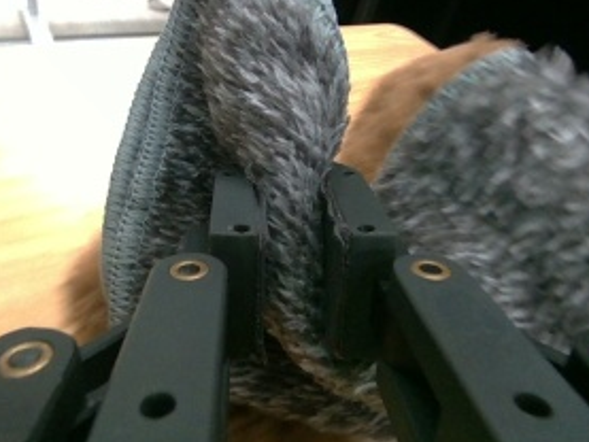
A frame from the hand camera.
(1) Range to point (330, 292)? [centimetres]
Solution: 9.1 centimetres
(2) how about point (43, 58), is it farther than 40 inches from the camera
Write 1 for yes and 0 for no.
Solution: 0
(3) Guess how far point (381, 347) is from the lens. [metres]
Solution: 0.082 metres
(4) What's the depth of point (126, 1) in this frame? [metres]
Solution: 1.905 metres
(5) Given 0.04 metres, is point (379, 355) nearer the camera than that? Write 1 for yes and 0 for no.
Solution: 0
